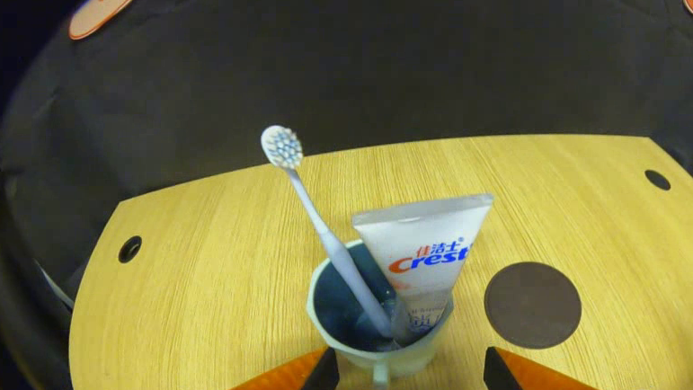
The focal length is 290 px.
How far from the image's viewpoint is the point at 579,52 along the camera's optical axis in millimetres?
251

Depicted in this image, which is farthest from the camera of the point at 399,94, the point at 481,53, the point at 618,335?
the point at 399,94

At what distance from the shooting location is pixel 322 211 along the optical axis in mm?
389

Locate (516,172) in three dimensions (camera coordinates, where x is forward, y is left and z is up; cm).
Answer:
(37.5, -25.4, 4.4)

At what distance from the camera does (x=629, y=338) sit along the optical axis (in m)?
0.146

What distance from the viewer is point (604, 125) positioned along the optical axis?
0.343 meters

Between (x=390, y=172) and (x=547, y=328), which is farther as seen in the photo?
(x=390, y=172)

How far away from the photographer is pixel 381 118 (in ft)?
1.280

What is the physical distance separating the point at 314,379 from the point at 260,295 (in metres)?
0.220

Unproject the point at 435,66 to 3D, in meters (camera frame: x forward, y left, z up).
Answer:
(0.314, -0.102, 0.187)

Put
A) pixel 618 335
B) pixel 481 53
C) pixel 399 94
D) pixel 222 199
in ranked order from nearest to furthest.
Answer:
pixel 618 335 → pixel 481 53 → pixel 399 94 → pixel 222 199

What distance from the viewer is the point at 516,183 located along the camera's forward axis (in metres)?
0.358

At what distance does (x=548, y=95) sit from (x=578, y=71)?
0.071 metres

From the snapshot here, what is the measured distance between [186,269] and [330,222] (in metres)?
0.230

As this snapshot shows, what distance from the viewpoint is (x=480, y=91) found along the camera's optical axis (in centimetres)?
33.5

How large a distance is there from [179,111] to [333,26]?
0.852 feet

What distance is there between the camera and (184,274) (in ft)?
1.149

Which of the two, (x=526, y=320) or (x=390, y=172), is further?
(x=390, y=172)

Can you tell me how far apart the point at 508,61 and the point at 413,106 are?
0.151 m

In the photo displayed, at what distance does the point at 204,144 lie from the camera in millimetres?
418

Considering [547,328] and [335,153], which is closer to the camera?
[547,328]

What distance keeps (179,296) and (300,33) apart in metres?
0.403

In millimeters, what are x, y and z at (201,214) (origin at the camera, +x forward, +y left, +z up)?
(442, 250, -30)
